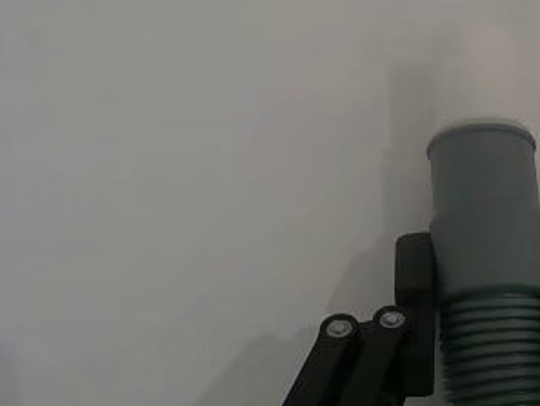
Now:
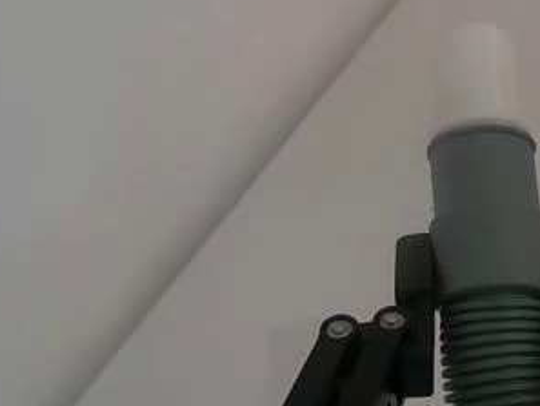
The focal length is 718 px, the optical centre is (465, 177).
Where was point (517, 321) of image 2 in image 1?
moved
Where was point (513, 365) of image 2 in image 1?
moved
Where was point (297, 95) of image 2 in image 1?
out of view
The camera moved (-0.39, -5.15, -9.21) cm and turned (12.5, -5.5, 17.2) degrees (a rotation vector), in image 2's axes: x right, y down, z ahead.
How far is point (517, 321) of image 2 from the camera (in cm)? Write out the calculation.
Same point in image 1: it moved, so can't triangulate
Depth ≈ 14.6 cm
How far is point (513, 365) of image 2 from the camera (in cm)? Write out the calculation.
Same point in image 1: it moved, so can't triangulate
Depth ≈ 14.3 cm
